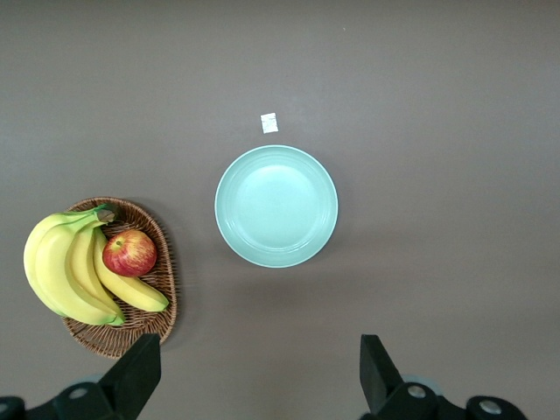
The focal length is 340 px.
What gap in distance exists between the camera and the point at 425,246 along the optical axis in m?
0.566

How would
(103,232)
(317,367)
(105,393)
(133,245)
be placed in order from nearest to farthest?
(105,393), (133,245), (103,232), (317,367)

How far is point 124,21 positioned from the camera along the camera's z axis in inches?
21.06

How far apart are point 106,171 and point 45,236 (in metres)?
0.145

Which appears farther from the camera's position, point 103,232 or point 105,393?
point 103,232

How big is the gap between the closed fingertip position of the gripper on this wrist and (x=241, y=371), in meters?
0.502

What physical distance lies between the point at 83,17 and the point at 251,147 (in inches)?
13.27

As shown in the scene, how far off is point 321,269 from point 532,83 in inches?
17.42

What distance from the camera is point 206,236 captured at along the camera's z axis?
57.8 cm

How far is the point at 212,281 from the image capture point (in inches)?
23.16

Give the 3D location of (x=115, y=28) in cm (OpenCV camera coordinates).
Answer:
(-26.8, -29.6, 53.7)

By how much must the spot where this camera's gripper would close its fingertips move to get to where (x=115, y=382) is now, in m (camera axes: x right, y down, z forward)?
(-0.046, -0.005, -0.051)

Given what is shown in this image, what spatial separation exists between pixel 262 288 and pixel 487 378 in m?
0.430

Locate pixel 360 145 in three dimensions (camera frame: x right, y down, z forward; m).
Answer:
(0.125, -0.110, 0.547)

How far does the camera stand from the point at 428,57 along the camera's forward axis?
0.524 meters

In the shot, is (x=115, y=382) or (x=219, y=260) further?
(x=219, y=260)

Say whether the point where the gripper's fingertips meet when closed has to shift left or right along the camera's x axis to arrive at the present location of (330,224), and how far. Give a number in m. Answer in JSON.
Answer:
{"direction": "right", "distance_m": 0.087}

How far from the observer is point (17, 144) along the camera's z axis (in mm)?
569

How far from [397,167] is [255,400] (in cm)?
48.3

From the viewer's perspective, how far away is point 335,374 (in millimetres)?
604

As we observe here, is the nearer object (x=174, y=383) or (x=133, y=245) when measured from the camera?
(x=133, y=245)

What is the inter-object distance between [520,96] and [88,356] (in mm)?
860

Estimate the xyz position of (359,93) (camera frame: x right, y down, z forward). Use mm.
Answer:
(121, -191, 536)

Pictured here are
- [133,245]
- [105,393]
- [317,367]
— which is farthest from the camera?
[317,367]

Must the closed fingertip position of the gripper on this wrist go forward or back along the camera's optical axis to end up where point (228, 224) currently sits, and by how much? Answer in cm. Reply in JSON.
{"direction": "forward", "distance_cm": 39.6}

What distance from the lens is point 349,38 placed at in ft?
1.723

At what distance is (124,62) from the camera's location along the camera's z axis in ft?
1.782
